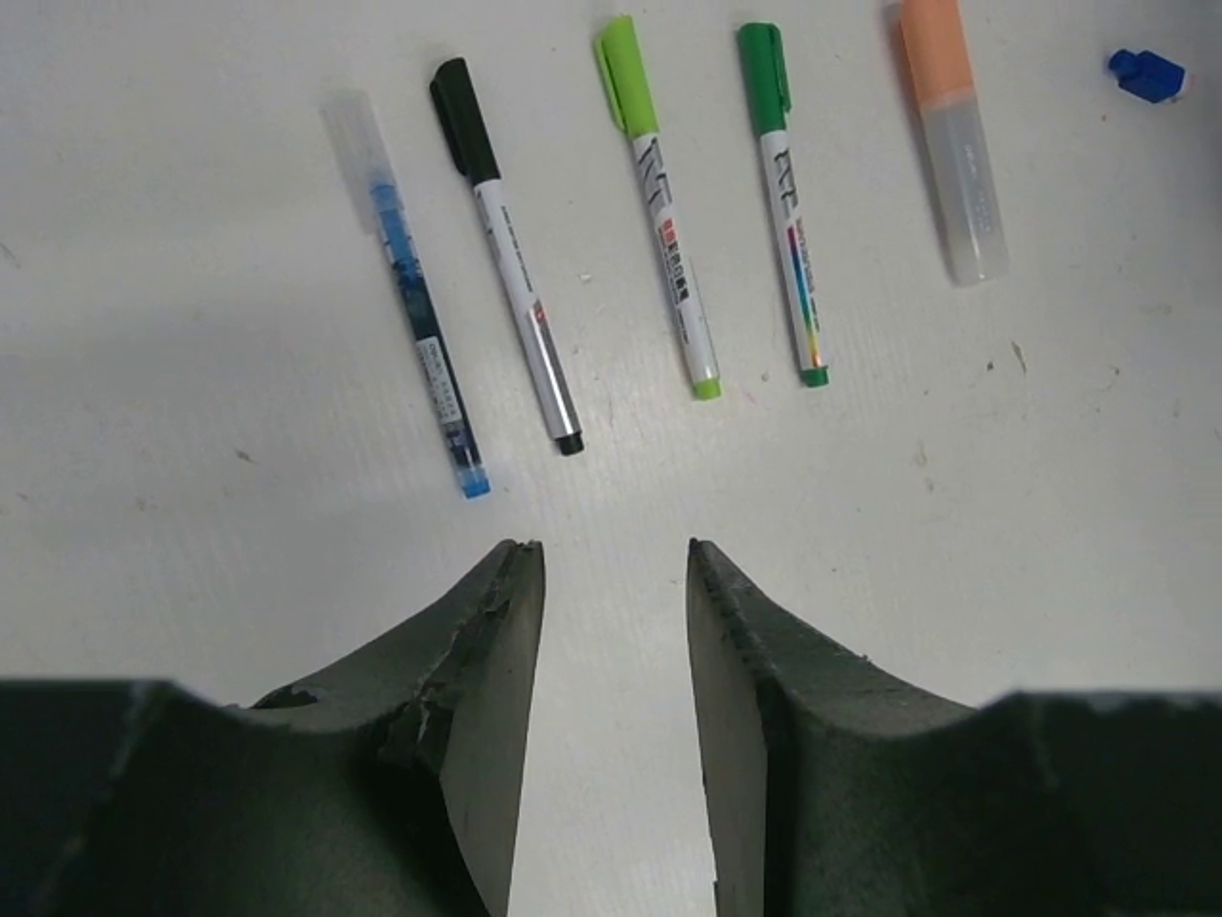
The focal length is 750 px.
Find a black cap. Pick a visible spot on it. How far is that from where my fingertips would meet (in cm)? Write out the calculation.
Where the fingertips would meet: at (612, 557), depth ≈ 14.9 cm
Black cap: at (451, 90), depth ≈ 25.2 cm
Ahead = object depth - fingertip depth = 25.2 - 14.9 = 10.3 cm
Right of the fingertips ≈ -5.4 cm
Down from the fingertips ≈ -14.5 cm
Total distance = √(ahead² + right² + down²) = √(10.3² + (-5.4)² + (-14.5)²) = 18.6 cm
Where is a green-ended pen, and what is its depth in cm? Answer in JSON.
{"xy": [757, 37], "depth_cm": 28.0}
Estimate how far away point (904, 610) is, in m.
0.324
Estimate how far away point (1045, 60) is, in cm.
32.7
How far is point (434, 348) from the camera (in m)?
0.257
